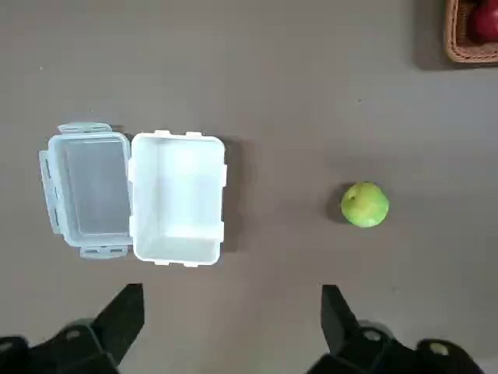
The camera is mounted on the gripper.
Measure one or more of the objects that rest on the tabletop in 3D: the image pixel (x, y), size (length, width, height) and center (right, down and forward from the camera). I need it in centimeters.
1. green apple: [364, 204], [8.0, 7.8, 5.7], [21.4, 3.2, 57.2] cm
2. white plastic container: [162, 197], [36.4, 25.7, 10.2], [-22.6, 2.1, 55.4] cm

